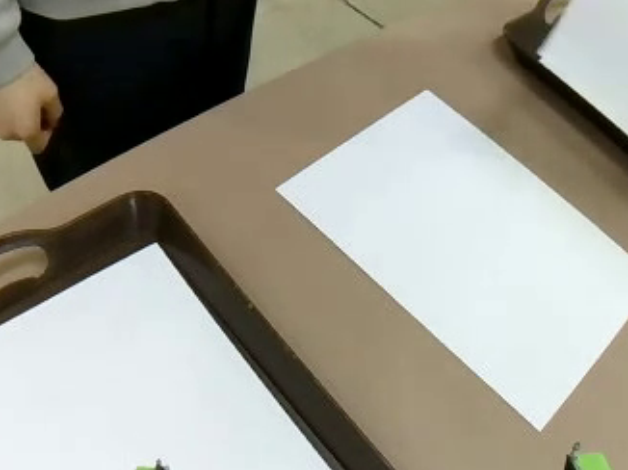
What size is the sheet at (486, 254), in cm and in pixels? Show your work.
Actual size ≈ 29.5 cm
Edge pixels: (356, 135), (598, 356)
Apparent size = √((598 - 356)² + (356 - 135)²) = 328 px
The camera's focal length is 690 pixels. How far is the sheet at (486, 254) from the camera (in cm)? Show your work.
Distance = focal length × actual size / apparent size = 690 × 29.5 / 328 = 62.1 cm
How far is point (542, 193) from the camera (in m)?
0.645
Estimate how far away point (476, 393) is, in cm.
52.2
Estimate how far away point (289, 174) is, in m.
0.604
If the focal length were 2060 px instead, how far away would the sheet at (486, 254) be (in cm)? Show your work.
Distance = focal length × actual size / apparent size = 2060 × 29.5 / 328 = 185.3 cm
